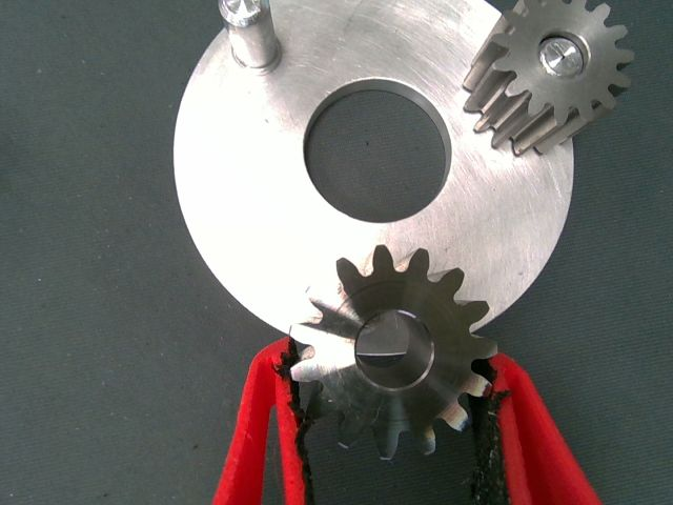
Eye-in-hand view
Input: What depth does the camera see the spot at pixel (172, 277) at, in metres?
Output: 0.135 metres
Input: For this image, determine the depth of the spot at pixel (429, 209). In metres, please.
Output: 0.134 metres
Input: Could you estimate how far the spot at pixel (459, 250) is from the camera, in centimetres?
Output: 13.3 centimetres
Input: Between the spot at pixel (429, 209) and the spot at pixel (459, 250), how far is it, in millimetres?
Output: 16 millimetres
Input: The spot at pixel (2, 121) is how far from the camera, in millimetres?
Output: 137 millimetres
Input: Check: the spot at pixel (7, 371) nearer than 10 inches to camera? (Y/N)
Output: Y
